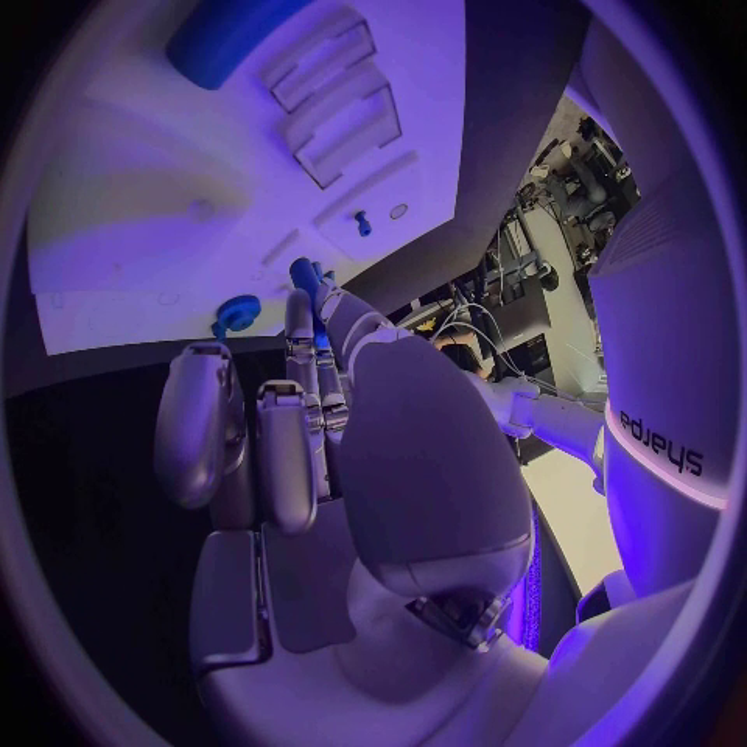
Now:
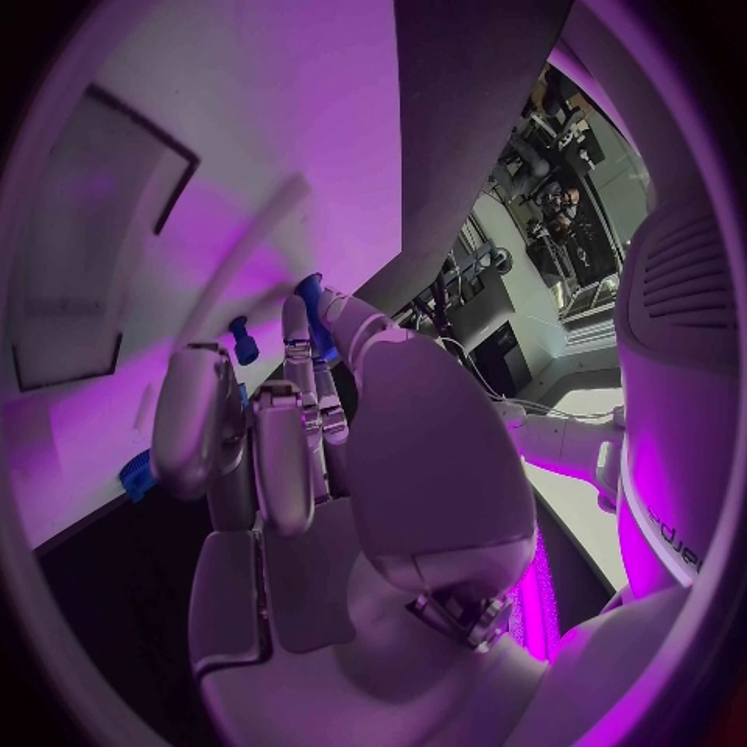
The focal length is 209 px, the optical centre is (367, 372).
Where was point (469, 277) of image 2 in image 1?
[511, 281]
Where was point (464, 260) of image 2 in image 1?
[509, 263]
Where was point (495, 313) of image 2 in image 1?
[532, 323]
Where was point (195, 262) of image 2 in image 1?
[361, 169]
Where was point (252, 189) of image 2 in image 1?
[396, 150]
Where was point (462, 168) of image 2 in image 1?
[500, 169]
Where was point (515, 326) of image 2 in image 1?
[550, 342]
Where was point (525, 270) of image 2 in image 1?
[569, 293]
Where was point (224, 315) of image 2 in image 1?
[358, 205]
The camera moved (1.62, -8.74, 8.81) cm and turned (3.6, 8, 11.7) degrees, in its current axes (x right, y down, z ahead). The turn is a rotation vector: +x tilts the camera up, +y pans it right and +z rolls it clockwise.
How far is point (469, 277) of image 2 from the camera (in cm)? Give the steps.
Match in image 1: (511, 281)
Lens distortion: too large to triangulate
Estimated depth ≈ 134.6 cm
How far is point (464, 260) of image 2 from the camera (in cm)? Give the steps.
Match in image 1: (509, 263)
Lens distortion: too large to triangulate
Estimated depth ≈ 128.0 cm
